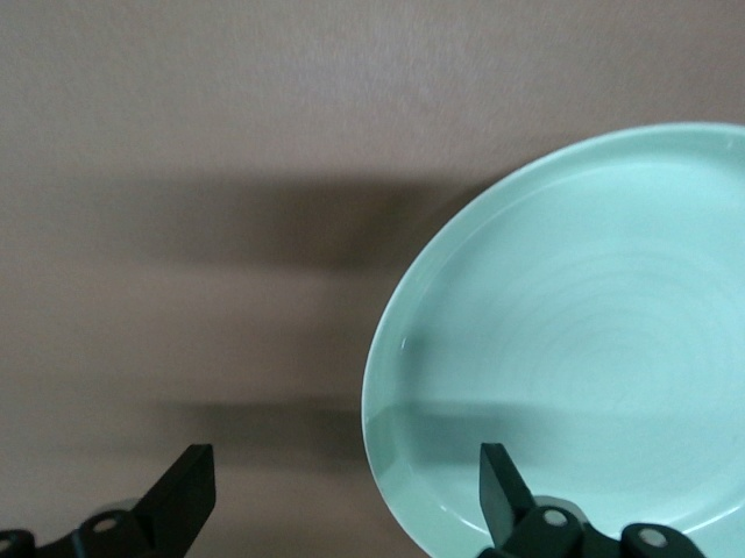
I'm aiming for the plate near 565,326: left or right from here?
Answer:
Right
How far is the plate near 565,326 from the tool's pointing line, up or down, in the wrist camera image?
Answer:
Up: 4.8 centimeters
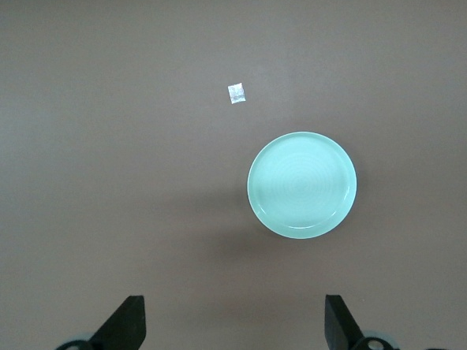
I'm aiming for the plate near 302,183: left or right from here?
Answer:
Right
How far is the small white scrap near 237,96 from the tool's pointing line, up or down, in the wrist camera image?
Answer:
Up: 18.1 centimeters
